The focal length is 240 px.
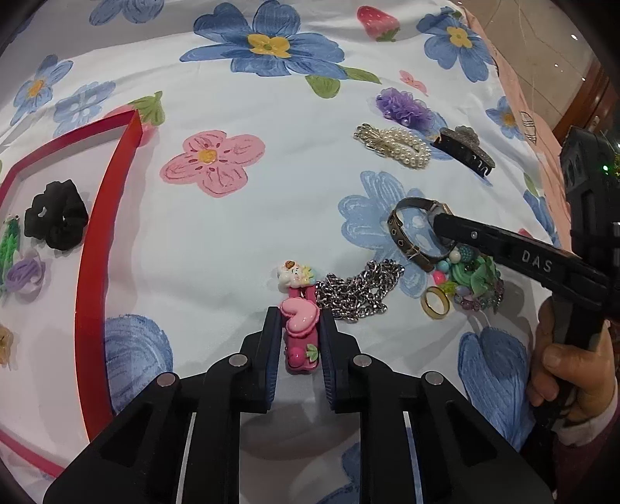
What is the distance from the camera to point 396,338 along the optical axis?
126 mm

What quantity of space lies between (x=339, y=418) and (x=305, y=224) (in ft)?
0.384

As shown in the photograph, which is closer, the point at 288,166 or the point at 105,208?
the point at 105,208

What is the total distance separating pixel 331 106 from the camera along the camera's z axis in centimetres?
23.5

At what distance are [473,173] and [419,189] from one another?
126 mm

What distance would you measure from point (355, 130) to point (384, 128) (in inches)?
2.06

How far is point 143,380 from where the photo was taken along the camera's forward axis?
91 mm

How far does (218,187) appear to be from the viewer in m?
0.159

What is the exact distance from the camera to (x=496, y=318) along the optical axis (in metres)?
0.142

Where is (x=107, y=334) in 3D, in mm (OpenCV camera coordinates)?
(-109, 45, 98)

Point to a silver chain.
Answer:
(355,291)

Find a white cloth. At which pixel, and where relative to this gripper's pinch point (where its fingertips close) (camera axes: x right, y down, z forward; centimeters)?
[240, 240], offset (-3.5, -4.3, 1.2)

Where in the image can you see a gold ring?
(435, 302)

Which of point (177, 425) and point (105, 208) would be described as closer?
point (177, 425)

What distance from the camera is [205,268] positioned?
0.131 metres

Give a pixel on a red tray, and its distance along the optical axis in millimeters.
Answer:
[95, 240], 103 millimeters

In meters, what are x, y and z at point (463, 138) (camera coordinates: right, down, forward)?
(0.220, -0.156, 0.235)

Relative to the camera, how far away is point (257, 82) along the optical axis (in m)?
0.231

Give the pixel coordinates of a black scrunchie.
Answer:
(55,215)

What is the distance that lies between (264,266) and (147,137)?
17.8 centimetres

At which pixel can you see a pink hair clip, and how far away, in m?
[300,330], 0.110 m

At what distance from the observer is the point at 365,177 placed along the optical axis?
0.613 feet

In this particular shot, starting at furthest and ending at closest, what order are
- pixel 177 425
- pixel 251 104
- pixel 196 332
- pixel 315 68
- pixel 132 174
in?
pixel 315 68 > pixel 251 104 > pixel 132 174 > pixel 196 332 > pixel 177 425
